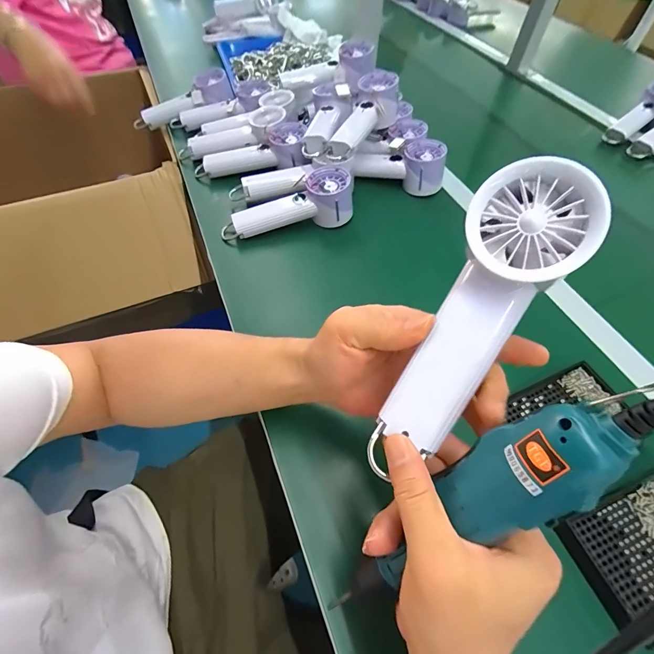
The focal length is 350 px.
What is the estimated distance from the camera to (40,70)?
740mm

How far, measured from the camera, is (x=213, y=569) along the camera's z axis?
0.397 meters

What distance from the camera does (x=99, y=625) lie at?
29.2cm

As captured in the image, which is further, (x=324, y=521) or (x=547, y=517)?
(x=324, y=521)

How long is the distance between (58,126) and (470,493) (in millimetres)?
997

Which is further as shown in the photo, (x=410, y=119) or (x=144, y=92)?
(x=144, y=92)

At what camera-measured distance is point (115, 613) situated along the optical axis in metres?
0.307

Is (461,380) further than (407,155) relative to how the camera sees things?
No

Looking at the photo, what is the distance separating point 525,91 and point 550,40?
0.534 meters

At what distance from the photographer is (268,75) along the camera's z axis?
73.8 cm

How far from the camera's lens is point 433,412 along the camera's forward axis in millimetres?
208

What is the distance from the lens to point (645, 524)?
0.303 meters

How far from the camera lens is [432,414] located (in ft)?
0.681

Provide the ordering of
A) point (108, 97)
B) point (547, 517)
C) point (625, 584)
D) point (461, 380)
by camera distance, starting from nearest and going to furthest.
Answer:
point (547, 517) < point (461, 380) < point (625, 584) < point (108, 97)

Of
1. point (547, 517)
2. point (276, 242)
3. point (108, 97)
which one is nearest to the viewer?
point (547, 517)

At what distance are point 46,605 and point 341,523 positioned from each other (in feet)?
0.765

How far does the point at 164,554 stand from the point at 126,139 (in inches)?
29.58

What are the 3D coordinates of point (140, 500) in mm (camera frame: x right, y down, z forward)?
(-232, 217, 441)

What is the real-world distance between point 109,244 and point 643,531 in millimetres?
794

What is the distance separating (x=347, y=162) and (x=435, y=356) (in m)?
0.410

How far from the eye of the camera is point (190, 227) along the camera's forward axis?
2.162 ft

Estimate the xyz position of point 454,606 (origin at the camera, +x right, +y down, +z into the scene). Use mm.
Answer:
(60, 131, 166)

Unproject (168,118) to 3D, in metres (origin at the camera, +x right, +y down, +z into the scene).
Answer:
(-0.308, -0.404, 0.685)
